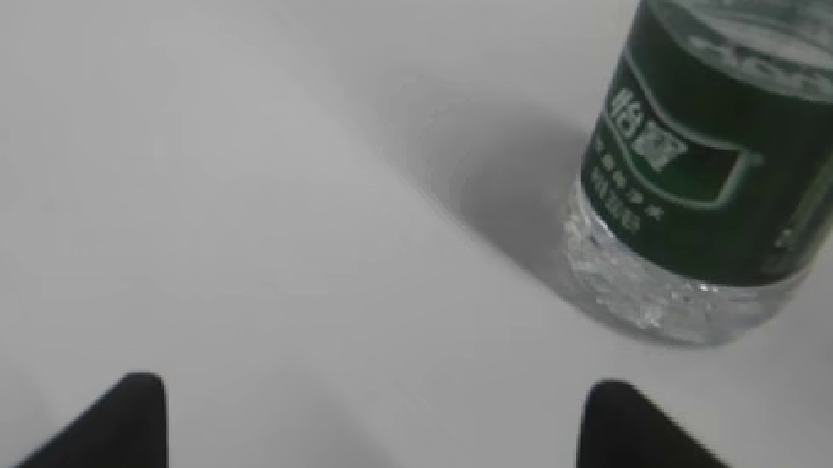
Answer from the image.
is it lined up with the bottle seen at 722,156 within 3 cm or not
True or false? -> false
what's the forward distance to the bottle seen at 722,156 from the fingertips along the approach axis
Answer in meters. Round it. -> 0.05
